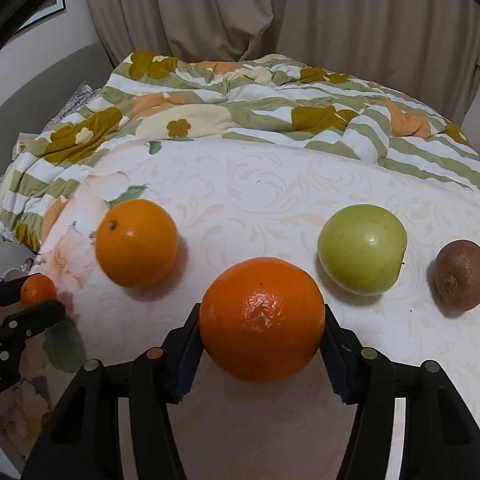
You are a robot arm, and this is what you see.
> If the camera pans steadily, which direction, left or right, makes the brown kiwi drop out of view soonest?
Left.
> If the frame were rotated by one half-turn, where would the brown kiwi sit relative to the deep-orange fruit located at (262, 312), left or right?
Left.
> False or true: from the camera, it is false that the deep-orange fruit located at (262, 312) is right of the green apple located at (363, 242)?
True.
> If the robot shifts sideways to the camera's right, does it go toward or away from the green apple?
Toward.
